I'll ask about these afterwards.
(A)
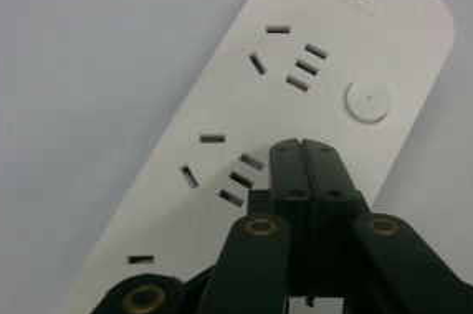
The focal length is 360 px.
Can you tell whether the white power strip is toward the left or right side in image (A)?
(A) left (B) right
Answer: B
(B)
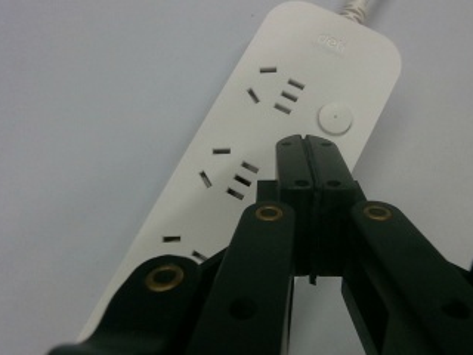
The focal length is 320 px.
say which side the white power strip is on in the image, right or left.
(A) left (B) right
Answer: B
